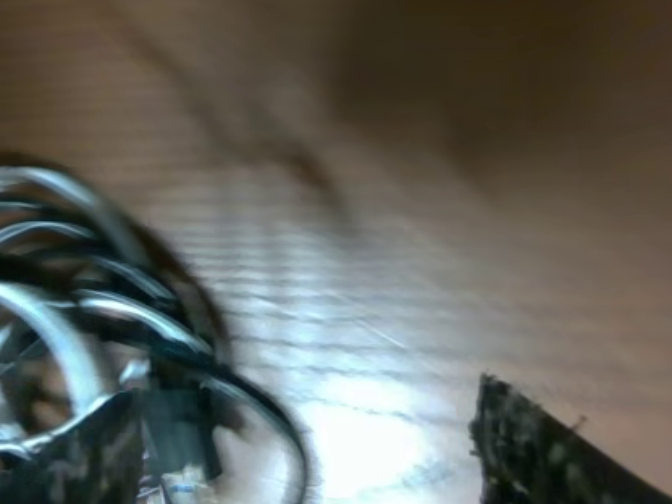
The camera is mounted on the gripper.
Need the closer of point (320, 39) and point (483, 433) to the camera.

point (483, 433)

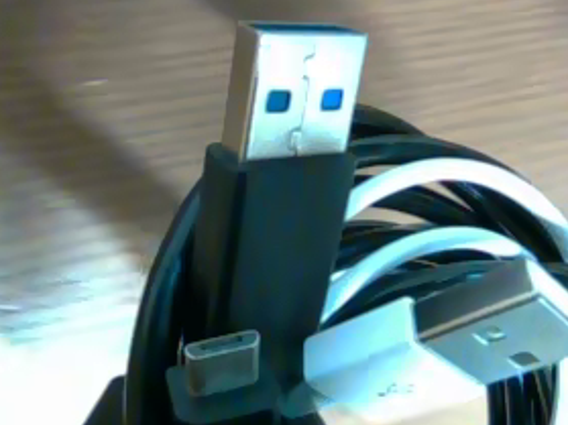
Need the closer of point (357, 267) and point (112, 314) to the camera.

point (357, 267)

